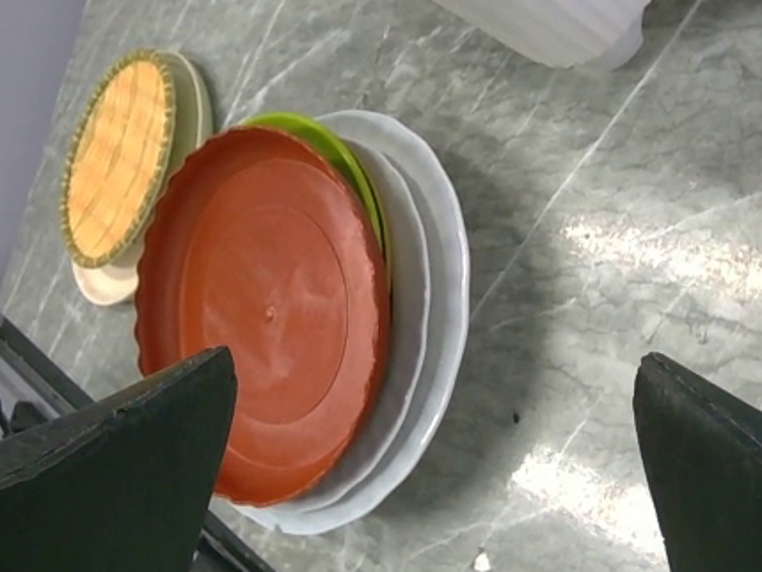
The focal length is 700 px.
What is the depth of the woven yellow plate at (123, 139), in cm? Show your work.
Actual size ≈ 17.5 cm
Opposite edges: (87, 267), (149, 52)
Apparent size = √((149 − 87)² + (267 − 52)²) = 224 px
Depth = focal length × actual size / apparent size = 700 × 17.5 / 224 = 54.7 cm
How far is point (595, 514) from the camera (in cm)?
27.4
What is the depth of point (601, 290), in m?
0.29
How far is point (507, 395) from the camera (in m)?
0.31
